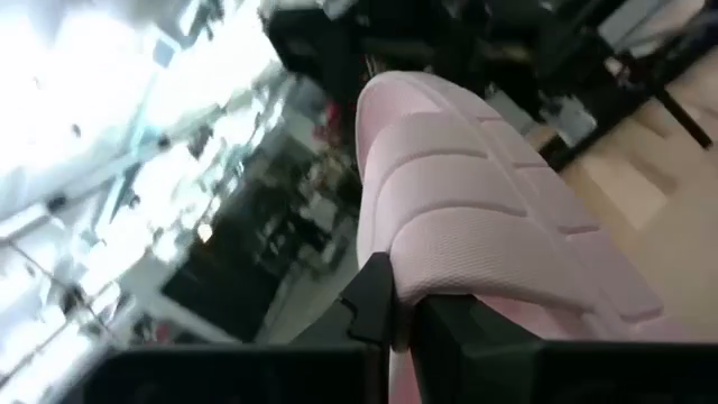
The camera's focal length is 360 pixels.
The estimated depth of the pink slide at [460, 249] from the camera is 3 inches.
The estimated depth of the ribbed sole at [493, 213] from the camera is 4 inches.
The estimated depth of the point at [140, 236] from the camera is 168 inches.
The estimated depth of the point at [254, 304] from the camera is 182 inches.
The estimated depth of the point at [292, 186] from the camera is 180 inches.
The estimated depth of the point at [311, 34] from the camera is 10 inches.
Of the point at [15, 236] and the point at [315, 346], the lower depth value goes to the point at [315, 346].
